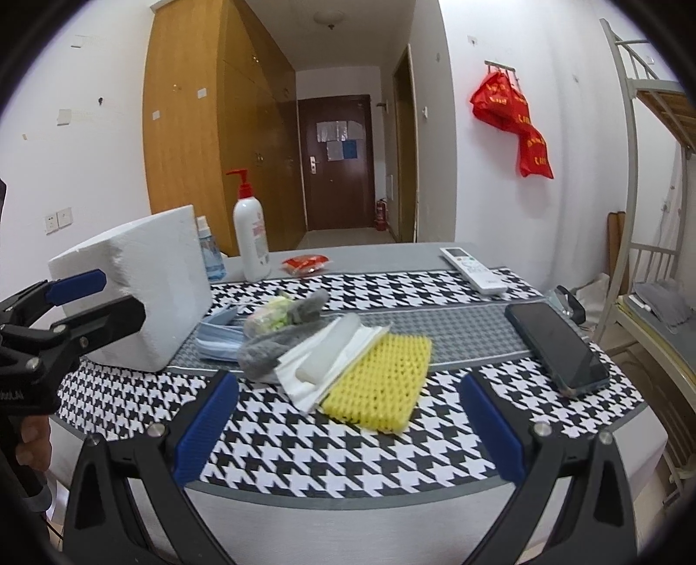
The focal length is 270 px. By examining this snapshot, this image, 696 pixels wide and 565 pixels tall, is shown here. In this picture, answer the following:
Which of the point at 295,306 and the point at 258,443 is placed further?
the point at 295,306

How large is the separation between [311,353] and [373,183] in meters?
3.805

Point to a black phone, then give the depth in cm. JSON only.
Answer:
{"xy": [557, 343], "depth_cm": 22.6}

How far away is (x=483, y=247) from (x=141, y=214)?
207.0 centimetres

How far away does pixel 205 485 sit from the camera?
135 millimetres

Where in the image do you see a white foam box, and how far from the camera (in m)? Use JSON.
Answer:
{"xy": [139, 283], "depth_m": 0.214}

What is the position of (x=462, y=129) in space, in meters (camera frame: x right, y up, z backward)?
(0.571, 0.835, -1.059)

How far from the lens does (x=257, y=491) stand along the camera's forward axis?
137mm

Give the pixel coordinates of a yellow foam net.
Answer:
[383, 383]

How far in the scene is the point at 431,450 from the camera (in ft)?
0.534

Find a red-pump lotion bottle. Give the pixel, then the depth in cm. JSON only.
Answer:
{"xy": [251, 235], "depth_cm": 41.7}

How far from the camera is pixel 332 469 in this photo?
0.156m

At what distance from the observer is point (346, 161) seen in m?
3.484

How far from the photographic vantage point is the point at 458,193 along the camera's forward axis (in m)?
1.217

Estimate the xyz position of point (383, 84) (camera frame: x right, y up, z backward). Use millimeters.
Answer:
(471, 2856, -2731)

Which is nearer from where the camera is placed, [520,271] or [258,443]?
[258,443]

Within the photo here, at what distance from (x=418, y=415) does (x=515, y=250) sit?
1523 mm

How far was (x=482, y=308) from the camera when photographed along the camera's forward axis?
1.085ft

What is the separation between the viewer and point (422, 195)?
1.869 meters

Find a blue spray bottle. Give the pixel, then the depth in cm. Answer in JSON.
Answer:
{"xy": [211, 257], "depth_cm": 46.5}

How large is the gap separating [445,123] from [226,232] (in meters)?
1.413

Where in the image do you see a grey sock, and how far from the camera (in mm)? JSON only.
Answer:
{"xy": [266, 352], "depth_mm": 222}

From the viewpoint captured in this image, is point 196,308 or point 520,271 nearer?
point 196,308
